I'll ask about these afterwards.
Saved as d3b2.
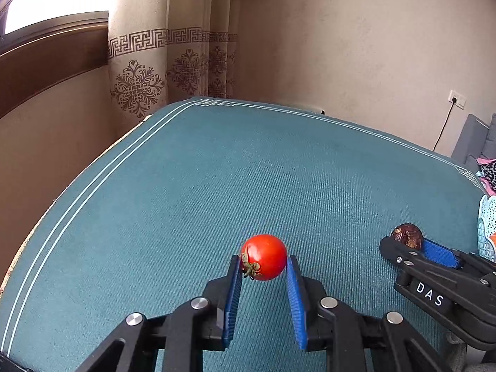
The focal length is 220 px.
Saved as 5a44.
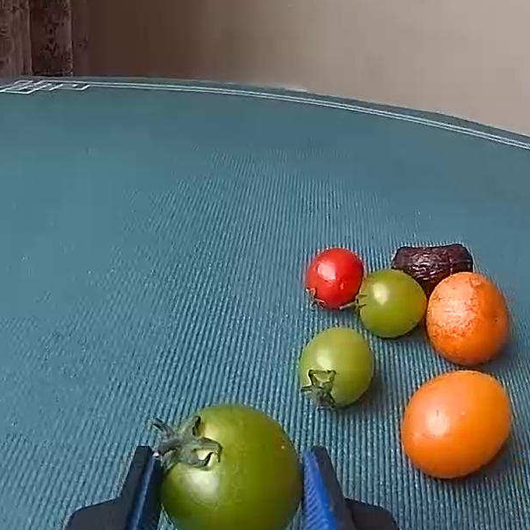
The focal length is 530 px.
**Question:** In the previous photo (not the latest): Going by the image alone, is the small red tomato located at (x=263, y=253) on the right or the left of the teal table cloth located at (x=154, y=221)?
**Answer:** Right.

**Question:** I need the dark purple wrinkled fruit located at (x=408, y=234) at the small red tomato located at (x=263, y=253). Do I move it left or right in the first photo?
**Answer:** Left.

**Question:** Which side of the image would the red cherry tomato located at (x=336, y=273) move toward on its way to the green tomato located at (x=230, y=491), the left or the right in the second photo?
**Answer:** Left.

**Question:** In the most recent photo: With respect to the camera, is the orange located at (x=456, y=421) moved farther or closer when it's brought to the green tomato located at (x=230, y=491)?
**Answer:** Closer.

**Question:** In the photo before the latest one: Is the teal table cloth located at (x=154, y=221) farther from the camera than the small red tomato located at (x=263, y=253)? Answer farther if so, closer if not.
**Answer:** Farther.

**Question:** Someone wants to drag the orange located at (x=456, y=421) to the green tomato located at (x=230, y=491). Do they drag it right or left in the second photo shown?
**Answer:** Left.

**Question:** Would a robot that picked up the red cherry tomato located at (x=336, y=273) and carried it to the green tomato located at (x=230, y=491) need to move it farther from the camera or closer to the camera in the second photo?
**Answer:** Closer.

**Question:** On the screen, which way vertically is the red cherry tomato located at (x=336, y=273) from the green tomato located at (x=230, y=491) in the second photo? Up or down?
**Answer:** Up.

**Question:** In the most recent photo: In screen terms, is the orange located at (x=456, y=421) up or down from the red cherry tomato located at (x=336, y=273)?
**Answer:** Down.

